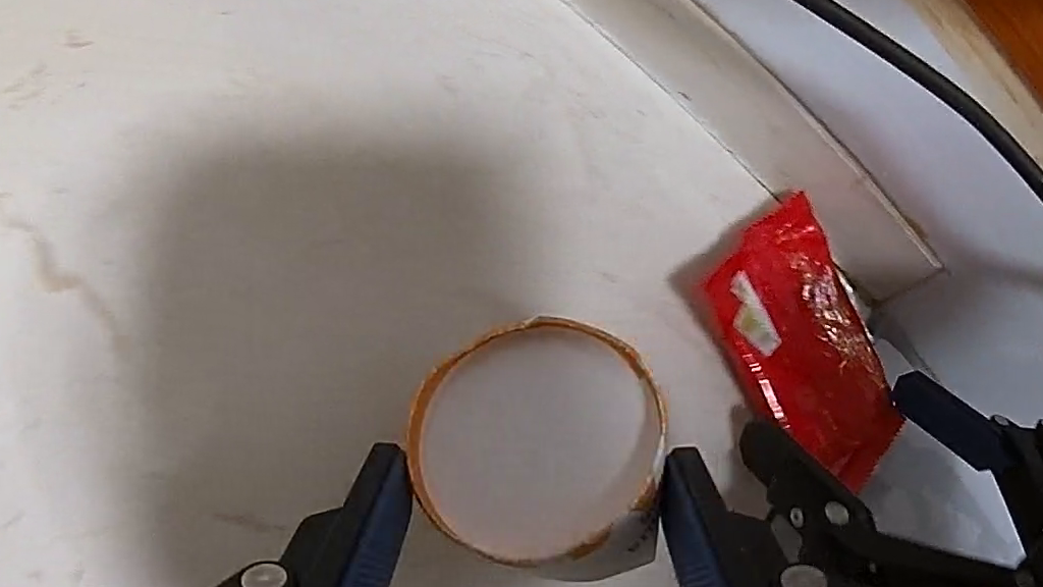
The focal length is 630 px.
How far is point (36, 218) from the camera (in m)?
0.120
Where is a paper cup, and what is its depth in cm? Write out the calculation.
Position in the image: (541, 434)
Edge pixels: (408, 433), (663, 458)
Size in pixels = √((663 − 408)² + (458 − 433)²) = 256 px
Physical size ≈ 4.6 cm
Distance from the camera = focal length × physical size / size in pixels = 630 × 4.6 / 256 = 11.3 cm
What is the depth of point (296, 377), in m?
0.132
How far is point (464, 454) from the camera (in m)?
0.109
